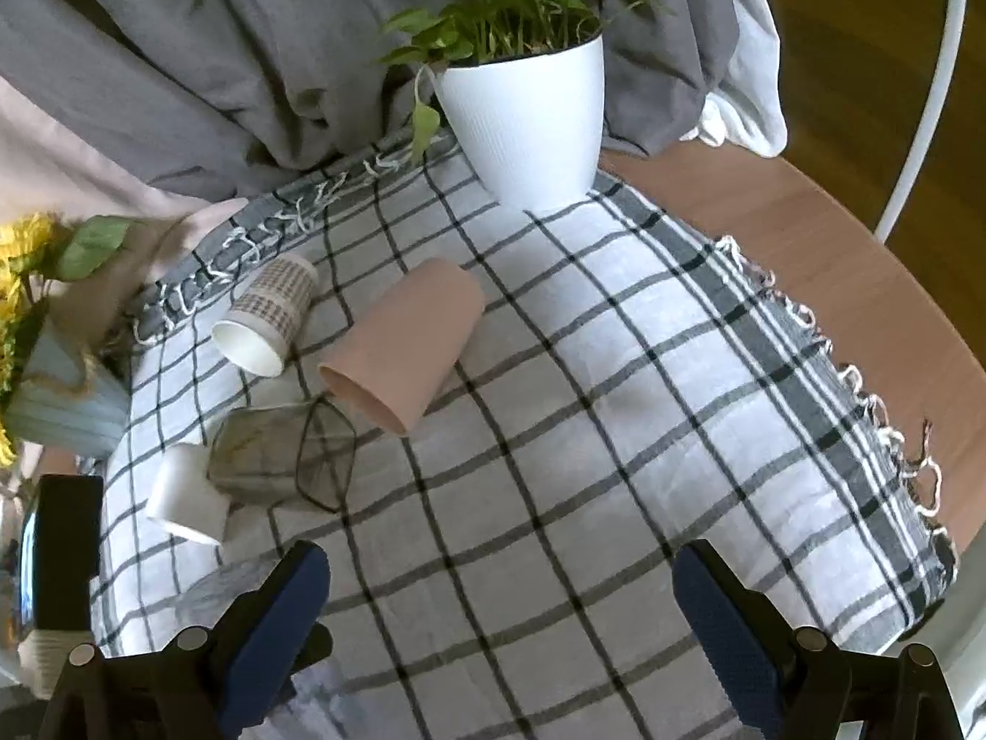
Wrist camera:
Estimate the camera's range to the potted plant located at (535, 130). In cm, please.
Roughly 28.2 centimeters
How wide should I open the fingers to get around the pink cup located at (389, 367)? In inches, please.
Roughly 2.5 inches
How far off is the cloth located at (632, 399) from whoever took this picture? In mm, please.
Roughly 276 millimeters
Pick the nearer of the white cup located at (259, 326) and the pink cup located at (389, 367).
The pink cup
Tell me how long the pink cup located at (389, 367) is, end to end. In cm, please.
Roughly 11.8 centimeters
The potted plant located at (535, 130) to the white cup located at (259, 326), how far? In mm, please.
Roughly 254 millimeters
